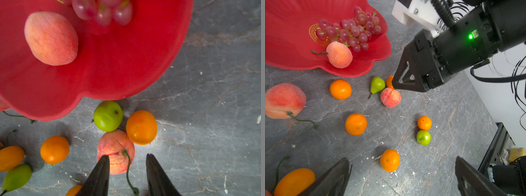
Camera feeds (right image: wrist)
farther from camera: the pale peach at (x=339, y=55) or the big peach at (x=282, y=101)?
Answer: The pale peach
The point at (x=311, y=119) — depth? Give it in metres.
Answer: Around 0.176 metres
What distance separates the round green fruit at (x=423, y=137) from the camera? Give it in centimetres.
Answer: Around 22.6 centimetres
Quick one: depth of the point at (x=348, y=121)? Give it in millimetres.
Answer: Around 173 millimetres
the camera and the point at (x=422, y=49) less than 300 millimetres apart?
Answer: Yes
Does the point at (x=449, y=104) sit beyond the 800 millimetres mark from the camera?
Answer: No
